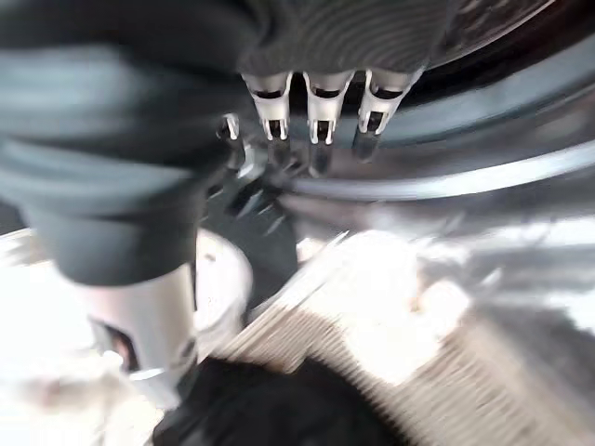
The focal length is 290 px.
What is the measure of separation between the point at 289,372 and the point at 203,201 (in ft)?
0.851

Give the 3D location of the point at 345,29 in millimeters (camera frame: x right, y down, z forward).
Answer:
(13, -44, 62)

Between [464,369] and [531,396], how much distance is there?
43 millimetres

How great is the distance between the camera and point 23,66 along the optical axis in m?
0.043

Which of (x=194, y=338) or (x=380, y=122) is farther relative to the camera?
(x=380, y=122)

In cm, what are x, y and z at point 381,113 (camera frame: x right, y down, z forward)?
(4.5, -5.7, 13.4)

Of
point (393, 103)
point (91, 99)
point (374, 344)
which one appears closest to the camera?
point (91, 99)

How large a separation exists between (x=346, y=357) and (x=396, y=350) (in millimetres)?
46

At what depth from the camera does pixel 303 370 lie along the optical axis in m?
0.285

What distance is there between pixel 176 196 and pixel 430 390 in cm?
26.1

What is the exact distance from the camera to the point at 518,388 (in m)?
0.210

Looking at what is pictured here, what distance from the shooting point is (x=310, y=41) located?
64mm

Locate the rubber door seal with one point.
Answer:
(446, 138)

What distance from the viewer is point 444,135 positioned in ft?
0.948

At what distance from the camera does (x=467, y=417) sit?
0.712 feet

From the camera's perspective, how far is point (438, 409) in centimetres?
22.9

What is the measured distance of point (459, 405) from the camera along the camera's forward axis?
0.222 metres

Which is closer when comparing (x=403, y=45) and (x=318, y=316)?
(x=403, y=45)
